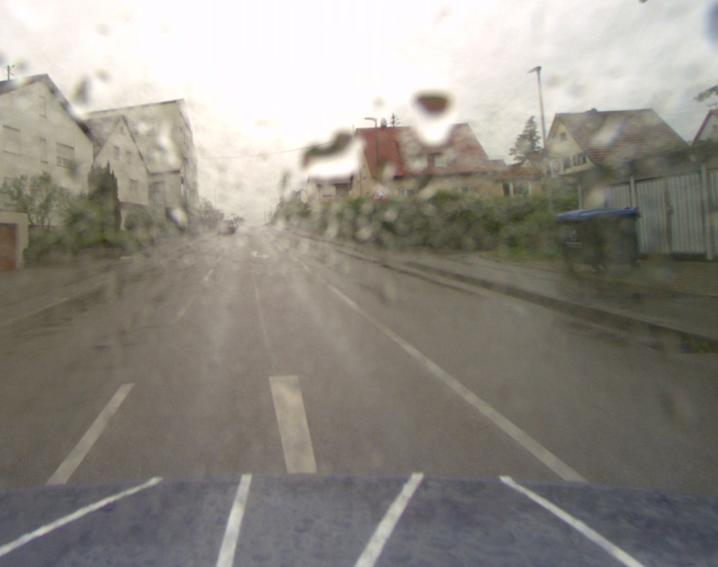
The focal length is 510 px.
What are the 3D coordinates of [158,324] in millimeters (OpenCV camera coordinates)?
(-3436, 720, 8194)

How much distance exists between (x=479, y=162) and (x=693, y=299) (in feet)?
126

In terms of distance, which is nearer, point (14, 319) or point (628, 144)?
point (14, 319)

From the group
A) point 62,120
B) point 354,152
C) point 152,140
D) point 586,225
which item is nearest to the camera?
point 586,225

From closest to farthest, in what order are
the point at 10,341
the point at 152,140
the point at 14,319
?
the point at 10,341
the point at 14,319
the point at 152,140

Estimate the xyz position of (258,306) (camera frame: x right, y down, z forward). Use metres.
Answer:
(-1.97, 0.44, 9.53)

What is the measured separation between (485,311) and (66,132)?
28943mm

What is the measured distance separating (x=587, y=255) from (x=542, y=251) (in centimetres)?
516

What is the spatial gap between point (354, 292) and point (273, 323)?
3.46 meters

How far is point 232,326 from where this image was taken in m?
7.89

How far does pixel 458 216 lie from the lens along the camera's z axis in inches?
894

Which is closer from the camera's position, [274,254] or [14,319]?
[14,319]

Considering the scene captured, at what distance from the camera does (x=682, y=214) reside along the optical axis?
11.9 metres

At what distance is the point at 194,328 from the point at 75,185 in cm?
2690

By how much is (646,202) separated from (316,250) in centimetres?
1399

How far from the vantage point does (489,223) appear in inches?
899

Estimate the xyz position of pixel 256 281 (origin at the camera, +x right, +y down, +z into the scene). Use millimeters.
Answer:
(-2816, -30, 13279)

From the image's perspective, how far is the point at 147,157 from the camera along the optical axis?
54713mm

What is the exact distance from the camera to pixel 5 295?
11.0 meters

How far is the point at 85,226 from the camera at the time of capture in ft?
72.0

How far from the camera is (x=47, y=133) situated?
2577 centimetres

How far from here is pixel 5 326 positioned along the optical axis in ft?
26.5

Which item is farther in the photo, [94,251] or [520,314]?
[94,251]
